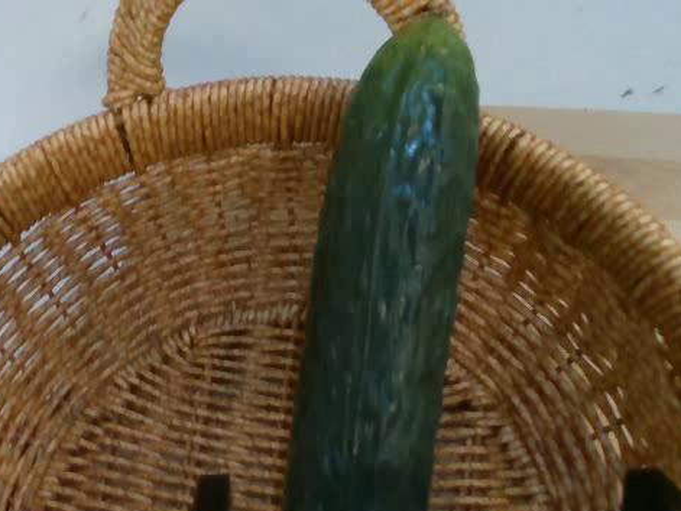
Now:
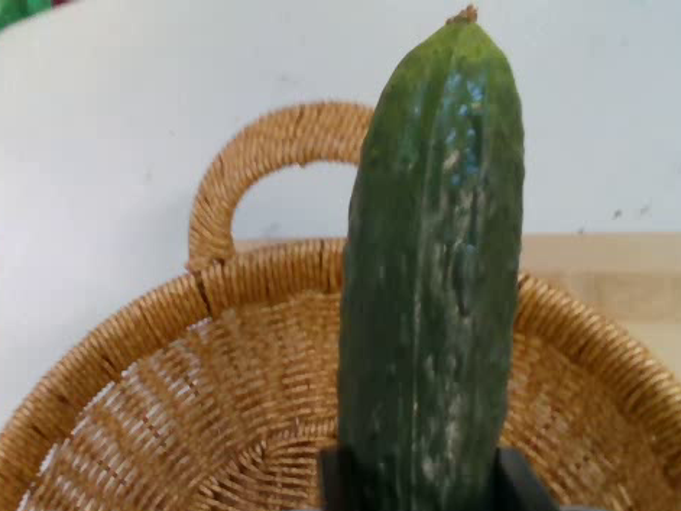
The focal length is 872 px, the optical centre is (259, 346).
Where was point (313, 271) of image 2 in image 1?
[260, 118]
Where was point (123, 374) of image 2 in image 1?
[23, 235]
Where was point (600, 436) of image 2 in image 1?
[591, 335]
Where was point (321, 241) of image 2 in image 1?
[273, 79]
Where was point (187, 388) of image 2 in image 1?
[103, 259]
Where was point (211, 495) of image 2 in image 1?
[128, 388]
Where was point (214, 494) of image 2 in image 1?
[131, 387]
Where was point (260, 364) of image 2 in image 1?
[193, 235]
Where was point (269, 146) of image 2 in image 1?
out of view
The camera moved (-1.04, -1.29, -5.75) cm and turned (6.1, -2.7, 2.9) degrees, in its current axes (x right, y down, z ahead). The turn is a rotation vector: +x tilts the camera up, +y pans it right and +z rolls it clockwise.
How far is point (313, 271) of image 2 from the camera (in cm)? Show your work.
Same point in image 1: (260, 118)
Lens distortion: small
With the camera's turn undone = (260, 118) rotated by (-6.1, 2.7, -2.9) degrees = (292, 214)
Parallax in y = 214 - 271 = -57 px
Pixels from centre = 214 - 346 = -132 px
Depth = (focal length × move down - pixels from centre × move ahead) / parallax = (872 × (-1.29) - (-132) × (-5.75)) / (-57) = (-1124.88 - 759) / (-57) = -1883.88 / (-57) = 33.1 cm
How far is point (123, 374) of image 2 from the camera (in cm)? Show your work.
Same point in image 1: (23, 235)
Lens distortion: small
With the camera's turn undone = (23, 235) rotated by (-6.1, 2.7, -2.9) degrees = (65, 340)
Parallax in x = 65 - 123 = -58 px
Pixels from centre = 65 - 259 = -194 px
Depth = (focal length × move right - pixels from centre × move ahead) / parallax = (872 × (-1.04) - (-194) × (-5.75)) / (-58) = (-906.88 - 1115.5) / (-58) = -2022.38 / (-58) = 34.9 cm
